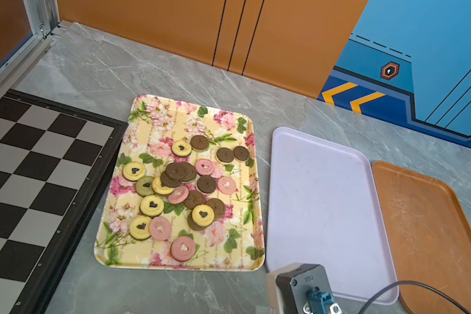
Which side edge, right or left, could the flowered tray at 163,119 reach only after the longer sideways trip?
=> Right
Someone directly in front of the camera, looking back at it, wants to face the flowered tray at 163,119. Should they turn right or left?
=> Right
